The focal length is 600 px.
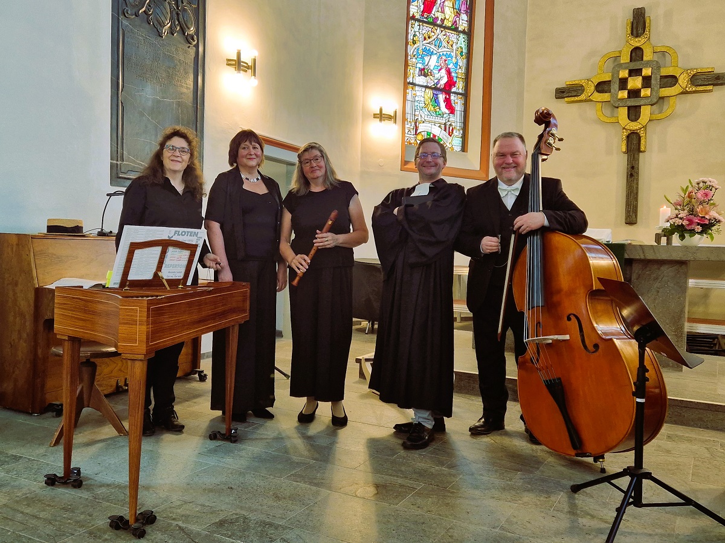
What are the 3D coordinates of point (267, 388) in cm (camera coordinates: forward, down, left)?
(362, 70, 57)

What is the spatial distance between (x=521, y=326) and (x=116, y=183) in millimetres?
3191

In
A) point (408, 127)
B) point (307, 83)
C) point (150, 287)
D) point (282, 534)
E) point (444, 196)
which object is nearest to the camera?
point (282, 534)

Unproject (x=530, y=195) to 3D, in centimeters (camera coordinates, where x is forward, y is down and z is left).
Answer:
(283, -36, -79)

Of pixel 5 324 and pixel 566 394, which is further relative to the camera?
pixel 5 324

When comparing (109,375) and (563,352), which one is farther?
(109,375)

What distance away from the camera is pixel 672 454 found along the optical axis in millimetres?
3164

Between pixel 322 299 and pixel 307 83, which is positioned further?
pixel 307 83

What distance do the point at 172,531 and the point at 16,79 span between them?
306cm

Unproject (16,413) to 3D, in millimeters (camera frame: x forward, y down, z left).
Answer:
(3621, 853, 2078)

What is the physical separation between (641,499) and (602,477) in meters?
0.20

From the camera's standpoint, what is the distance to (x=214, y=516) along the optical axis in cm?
231

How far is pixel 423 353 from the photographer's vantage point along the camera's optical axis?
126 inches

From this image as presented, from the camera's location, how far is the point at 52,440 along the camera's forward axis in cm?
313

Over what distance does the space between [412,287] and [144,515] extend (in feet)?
5.49

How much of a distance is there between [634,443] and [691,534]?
37cm

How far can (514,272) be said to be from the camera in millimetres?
2855

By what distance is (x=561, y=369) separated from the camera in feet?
8.18

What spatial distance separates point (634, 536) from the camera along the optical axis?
222 cm

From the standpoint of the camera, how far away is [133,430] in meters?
2.20

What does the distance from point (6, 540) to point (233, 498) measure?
2.64ft

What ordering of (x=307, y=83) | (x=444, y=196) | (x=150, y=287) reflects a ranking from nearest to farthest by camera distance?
(x=150, y=287) < (x=444, y=196) < (x=307, y=83)

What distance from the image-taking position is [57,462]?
2848 mm
